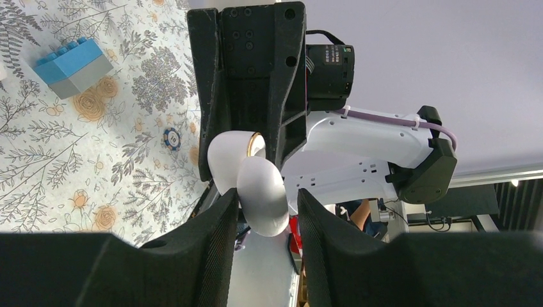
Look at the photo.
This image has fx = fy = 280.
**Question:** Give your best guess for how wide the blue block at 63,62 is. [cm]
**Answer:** 2.9 cm

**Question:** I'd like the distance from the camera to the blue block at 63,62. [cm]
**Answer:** 28.0 cm

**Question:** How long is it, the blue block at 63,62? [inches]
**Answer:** 2.7 in

